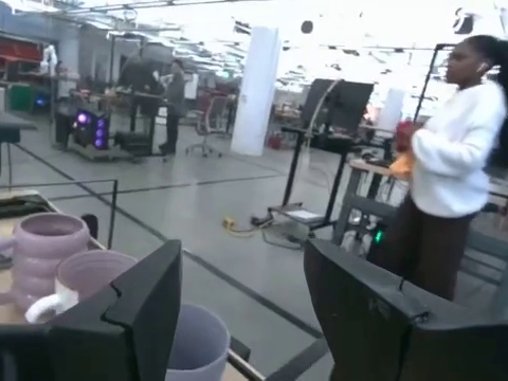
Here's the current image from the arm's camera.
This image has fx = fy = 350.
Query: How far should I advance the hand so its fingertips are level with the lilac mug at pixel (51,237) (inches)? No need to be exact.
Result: 10 inches
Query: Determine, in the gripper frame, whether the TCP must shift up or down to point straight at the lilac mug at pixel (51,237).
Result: down
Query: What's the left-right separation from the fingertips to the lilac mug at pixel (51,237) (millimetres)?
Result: 192 millimetres to the left
